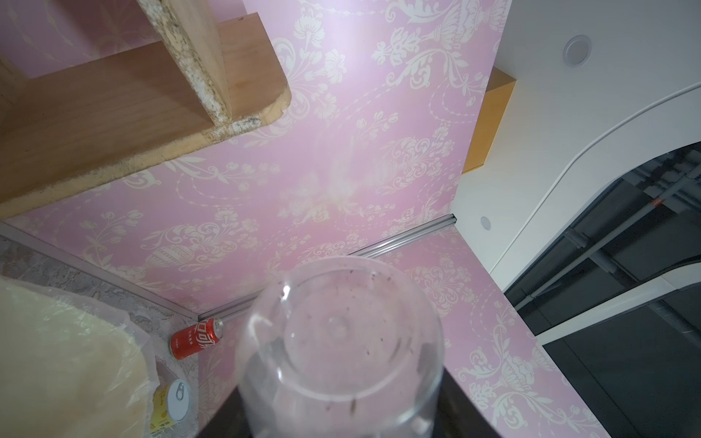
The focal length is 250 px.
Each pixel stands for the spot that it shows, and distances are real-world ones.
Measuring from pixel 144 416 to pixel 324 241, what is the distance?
58.4cm

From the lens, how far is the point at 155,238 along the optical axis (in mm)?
536

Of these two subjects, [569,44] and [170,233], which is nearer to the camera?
[170,233]

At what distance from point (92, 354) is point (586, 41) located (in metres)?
2.013

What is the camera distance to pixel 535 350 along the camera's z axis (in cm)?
70.1

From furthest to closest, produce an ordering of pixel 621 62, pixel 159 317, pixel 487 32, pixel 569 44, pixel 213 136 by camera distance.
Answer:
pixel 569 44 > pixel 621 62 > pixel 159 317 > pixel 487 32 > pixel 213 136

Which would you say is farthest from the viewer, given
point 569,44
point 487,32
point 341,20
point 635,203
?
point 635,203

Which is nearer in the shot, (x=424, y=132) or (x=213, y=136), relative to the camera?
(x=213, y=136)

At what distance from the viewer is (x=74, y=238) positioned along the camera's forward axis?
18.39 inches

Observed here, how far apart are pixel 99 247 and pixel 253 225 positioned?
0.970ft

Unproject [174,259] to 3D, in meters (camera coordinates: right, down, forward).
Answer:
(-0.424, 0.101, 0.602)

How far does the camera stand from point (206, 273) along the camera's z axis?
685 mm

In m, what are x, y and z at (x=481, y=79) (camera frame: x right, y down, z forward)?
(0.298, -0.283, 0.548)

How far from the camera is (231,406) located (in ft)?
0.212

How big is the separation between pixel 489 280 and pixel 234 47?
0.891 meters

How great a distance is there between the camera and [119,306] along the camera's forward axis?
530 millimetres

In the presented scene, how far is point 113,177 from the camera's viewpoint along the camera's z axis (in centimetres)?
19.6

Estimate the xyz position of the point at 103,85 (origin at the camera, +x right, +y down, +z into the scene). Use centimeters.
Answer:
(-25.5, -12.7, 25.5)

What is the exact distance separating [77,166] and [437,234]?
3.019ft

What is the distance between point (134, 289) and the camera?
1.991 ft

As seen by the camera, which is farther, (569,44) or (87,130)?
(569,44)

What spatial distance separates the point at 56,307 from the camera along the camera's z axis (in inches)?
7.15

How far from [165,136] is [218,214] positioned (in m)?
0.390
